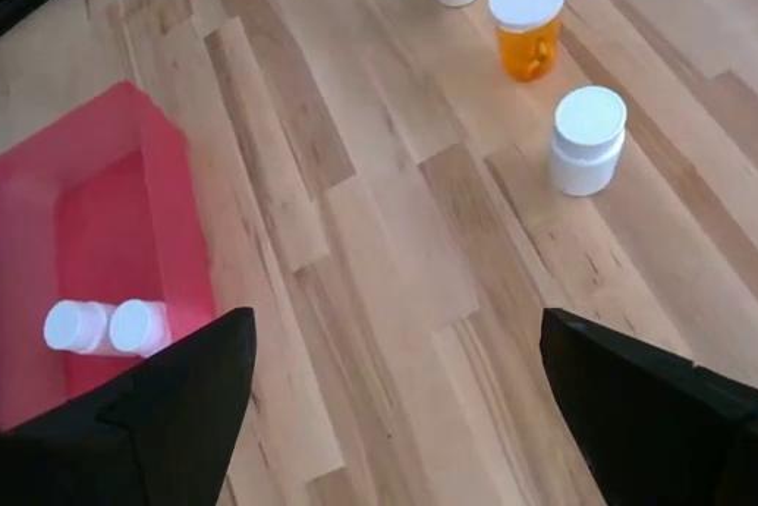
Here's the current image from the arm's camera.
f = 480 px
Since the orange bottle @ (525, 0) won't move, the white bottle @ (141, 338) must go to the right in the image to meet it.
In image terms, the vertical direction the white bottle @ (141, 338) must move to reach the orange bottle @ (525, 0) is up.
